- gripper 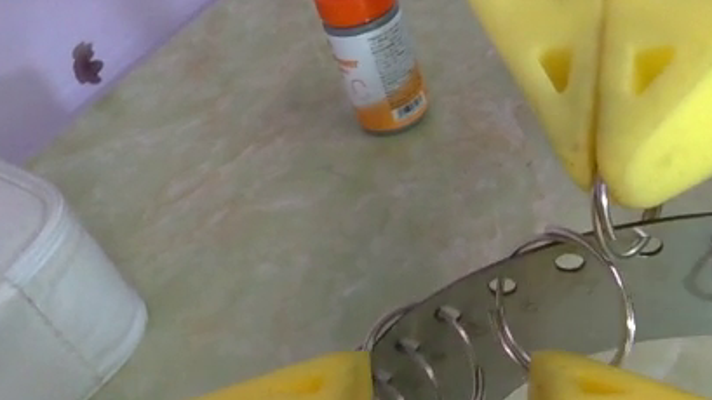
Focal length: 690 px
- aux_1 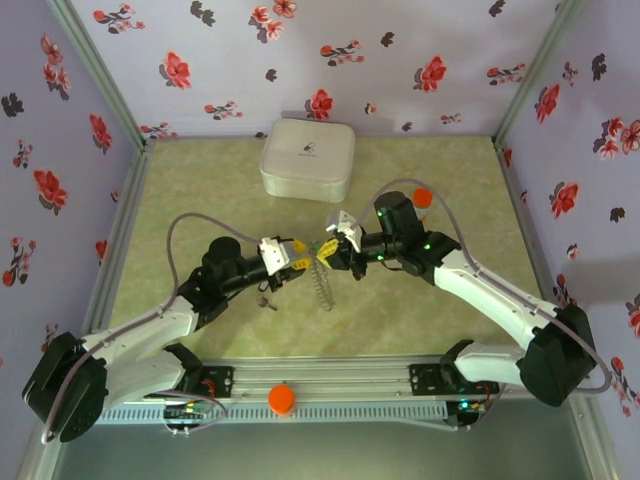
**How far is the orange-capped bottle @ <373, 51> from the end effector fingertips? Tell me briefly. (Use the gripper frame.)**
Approximately 36.1 cm.

